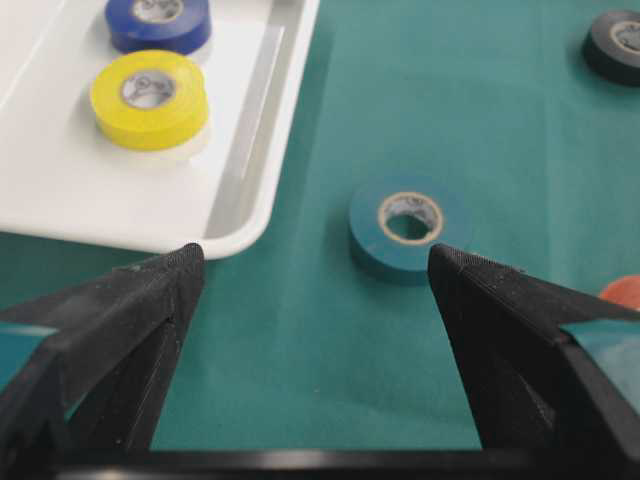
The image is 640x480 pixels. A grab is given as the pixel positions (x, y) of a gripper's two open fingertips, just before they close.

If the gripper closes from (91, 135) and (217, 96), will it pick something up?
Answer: Yes

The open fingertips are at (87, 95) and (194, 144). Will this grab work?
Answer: Yes

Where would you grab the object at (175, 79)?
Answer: [[84, 119], [217, 95]]

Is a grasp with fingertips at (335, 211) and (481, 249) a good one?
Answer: Yes

